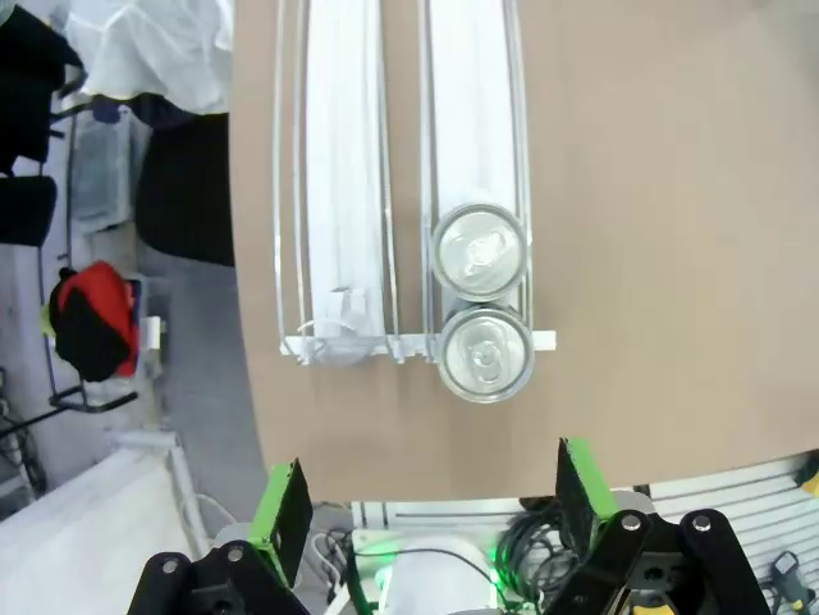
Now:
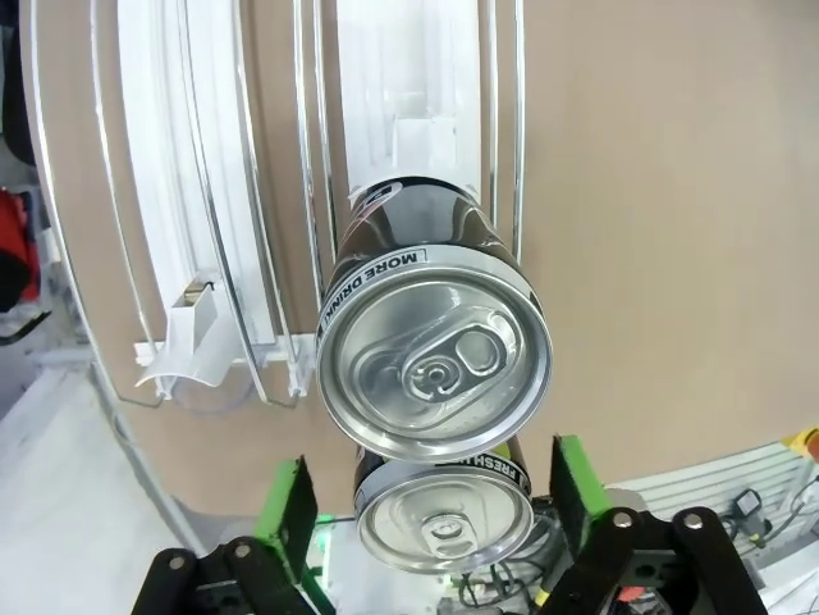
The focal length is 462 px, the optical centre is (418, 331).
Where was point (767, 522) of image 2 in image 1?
[810, 591]
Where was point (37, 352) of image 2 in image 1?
[117, 431]
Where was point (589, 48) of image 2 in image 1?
[578, 154]
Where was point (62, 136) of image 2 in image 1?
[257, 191]
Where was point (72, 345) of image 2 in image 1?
[154, 430]
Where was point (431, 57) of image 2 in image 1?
[488, 163]
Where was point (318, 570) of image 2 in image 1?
[375, 605]
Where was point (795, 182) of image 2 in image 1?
[740, 226]
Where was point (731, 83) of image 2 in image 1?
[675, 164]
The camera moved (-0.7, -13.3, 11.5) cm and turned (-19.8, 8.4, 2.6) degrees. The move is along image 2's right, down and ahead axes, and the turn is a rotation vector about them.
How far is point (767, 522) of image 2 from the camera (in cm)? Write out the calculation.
Match in image 1: (810, 591)
Lens distortion: too large to triangulate
Depth ≈ 63.9 cm
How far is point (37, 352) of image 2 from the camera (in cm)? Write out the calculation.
Match in image 1: (117, 431)
Lens distortion: too large to triangulate
Depth ≈ 127.7 cm
